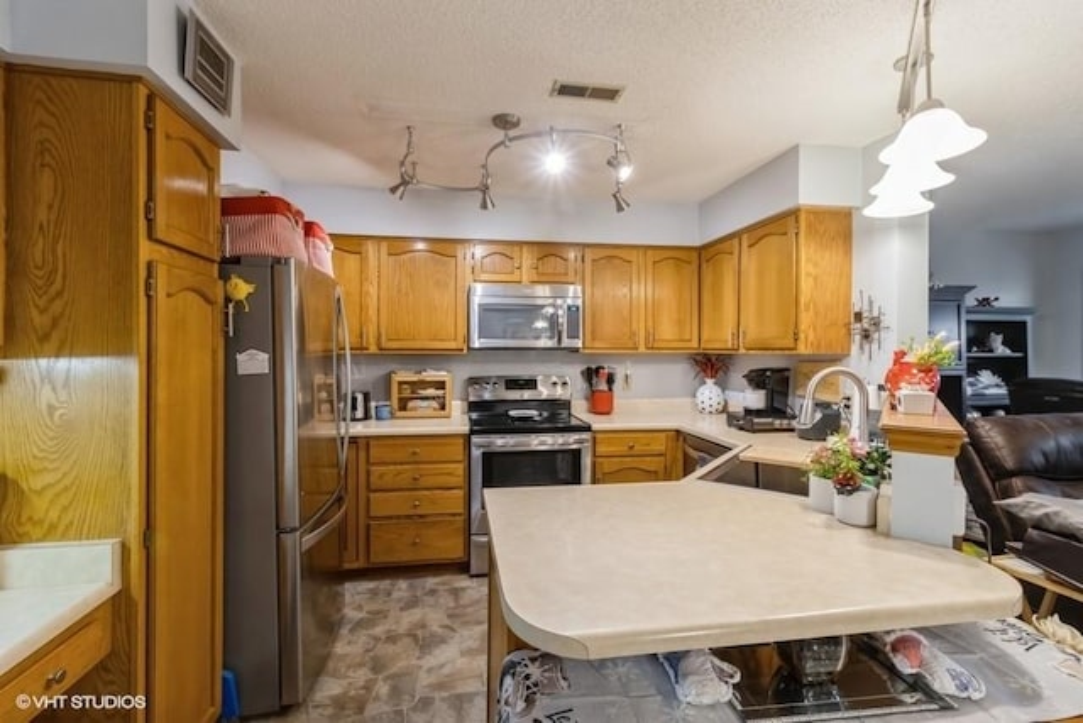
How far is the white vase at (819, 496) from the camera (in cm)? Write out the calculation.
Opposite edges: (821, 477), (821, 512)
Real size ~ 9.5 cm
Size in the image = 512 - 477 = 35 px
Focal length ~ 530 px
Distance = focal length * real size / size in the image = 530 * 9.5 / 35 = 143.9 cm
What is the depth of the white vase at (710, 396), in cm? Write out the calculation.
Opposite edges: (709, 378), (709, 414)
Real size ~ 25.9 cm
Size in the image = 414 - 378 = 36 px
Distance = focal length * real size / size in the image = 530 * 25.9 / 36 = 381.3 cm
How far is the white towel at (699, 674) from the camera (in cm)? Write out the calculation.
Opposite edges: (668, 673), (741, 673)
Real size ~ 12.6 cm
Size in the image = 741 - 668 = 73 px
Distance = focal length * real size / size in the image = 530 * 12.6 / 73 = 91.5 cm
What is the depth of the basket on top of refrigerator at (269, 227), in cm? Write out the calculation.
Opposite edges: (222, 227), (303, 227)
Real size ~ 29.7 cm
Size in the image = 303 - 222 = 81 px
Distance = focal length * real size / size in the image = 530 * 29.7 / 81 = 194.3 cm
